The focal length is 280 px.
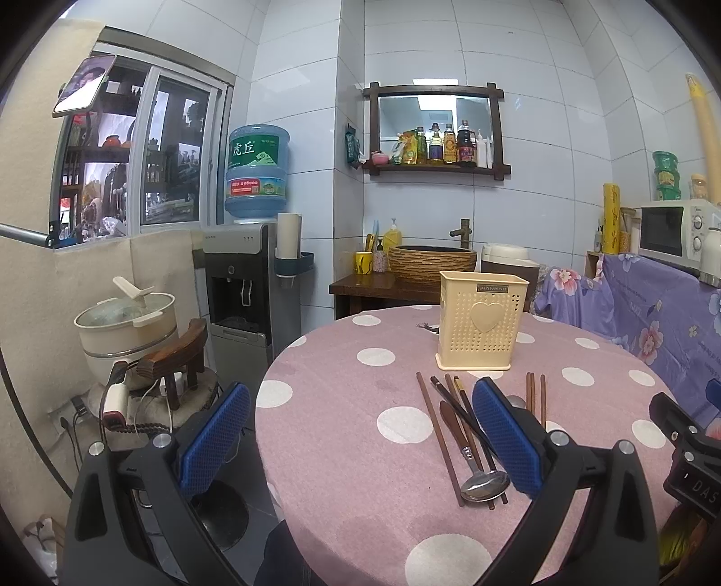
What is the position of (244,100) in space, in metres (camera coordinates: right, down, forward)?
(-0.597, -1.031, 1.033)

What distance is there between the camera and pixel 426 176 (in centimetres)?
131.5

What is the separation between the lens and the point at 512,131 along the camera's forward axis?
1100 millimetres

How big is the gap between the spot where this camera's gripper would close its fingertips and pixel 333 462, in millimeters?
178

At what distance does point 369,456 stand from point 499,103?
5.443 ft

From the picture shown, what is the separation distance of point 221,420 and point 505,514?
0.243 metres

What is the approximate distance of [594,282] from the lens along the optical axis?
816 millimetres

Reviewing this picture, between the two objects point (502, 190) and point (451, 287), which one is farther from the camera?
point (502, 190)

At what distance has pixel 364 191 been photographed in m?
1.429

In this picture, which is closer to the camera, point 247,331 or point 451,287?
point 451,287

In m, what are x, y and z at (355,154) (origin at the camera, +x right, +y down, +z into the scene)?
(-0.026, -0.670, 1.123)

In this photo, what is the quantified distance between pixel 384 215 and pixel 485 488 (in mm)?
1395

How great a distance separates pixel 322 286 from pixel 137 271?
771 millimetres

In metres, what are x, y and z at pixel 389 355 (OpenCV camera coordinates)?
(0.052, 0.097, 0.500)

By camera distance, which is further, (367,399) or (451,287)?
(451,287)

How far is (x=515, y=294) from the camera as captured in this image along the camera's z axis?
392 millimetres

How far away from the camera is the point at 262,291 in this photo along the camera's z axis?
97.1cm

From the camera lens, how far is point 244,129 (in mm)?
850

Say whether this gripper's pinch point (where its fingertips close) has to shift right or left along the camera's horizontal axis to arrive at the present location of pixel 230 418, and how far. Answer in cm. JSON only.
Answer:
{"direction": "left", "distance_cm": 4.9}

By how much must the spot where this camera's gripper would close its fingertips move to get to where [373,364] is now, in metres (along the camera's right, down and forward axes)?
(0.021, 0.072, 0.335)

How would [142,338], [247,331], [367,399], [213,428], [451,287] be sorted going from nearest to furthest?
1. [213,428]
2. [367,399]
3. [451,287]
4. [142,338]
5. [247,331]

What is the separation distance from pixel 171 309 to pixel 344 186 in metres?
0.915

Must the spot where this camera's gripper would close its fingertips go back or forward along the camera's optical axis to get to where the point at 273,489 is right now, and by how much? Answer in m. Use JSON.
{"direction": "forward", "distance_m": 0.079}

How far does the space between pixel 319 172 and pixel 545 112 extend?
1298mm

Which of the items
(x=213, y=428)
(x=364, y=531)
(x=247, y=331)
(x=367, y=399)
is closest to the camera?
(x=213, y=428)

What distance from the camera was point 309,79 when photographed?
0.956 meters

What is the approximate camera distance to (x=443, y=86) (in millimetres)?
1090
